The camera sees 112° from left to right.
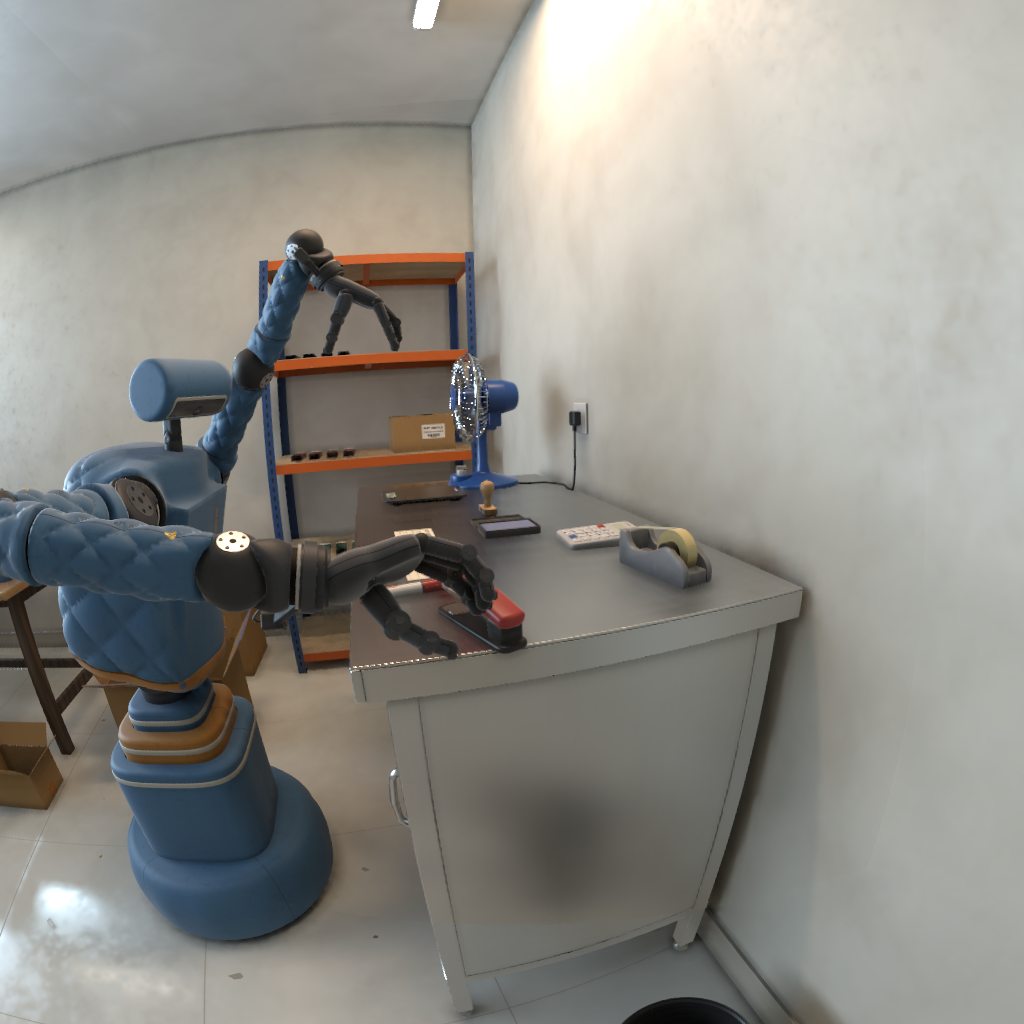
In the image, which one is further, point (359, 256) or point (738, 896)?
point (359, 256)

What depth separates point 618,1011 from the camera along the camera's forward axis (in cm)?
71.5

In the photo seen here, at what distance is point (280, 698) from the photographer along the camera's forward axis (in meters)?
1.973

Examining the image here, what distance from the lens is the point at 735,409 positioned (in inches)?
31.15

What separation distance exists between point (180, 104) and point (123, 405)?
1.514 metres

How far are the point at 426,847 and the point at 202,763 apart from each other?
2.027 ft

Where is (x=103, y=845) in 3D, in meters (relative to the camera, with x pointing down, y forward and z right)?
(1.004, 1.014, -1.229)

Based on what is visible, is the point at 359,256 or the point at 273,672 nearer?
the point at 359,256

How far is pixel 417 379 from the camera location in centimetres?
252.7

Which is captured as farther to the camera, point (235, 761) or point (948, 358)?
point (235, 761)

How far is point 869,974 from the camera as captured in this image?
1.428 feet

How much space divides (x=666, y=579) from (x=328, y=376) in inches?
85.03

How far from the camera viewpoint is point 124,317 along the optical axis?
2.029 m

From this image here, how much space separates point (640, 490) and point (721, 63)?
0.886 meters

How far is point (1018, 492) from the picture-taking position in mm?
345

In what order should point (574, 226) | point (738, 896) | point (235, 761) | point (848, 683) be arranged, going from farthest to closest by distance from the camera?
point (574, 226), point (235, 761), point (738, 896), point (848, 683)

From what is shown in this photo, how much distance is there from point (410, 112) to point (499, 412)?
187.7 cm

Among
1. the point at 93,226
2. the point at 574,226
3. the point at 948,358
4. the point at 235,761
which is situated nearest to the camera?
the point at 948,358

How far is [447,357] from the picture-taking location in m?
2.102

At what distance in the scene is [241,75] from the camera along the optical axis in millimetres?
1487

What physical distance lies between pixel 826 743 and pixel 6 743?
2.392 metres

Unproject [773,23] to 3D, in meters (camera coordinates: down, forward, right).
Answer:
(-0.739, 0.477, 0.395)

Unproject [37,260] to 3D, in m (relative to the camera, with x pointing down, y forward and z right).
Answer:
(-1.356, 1.777, -2.559)
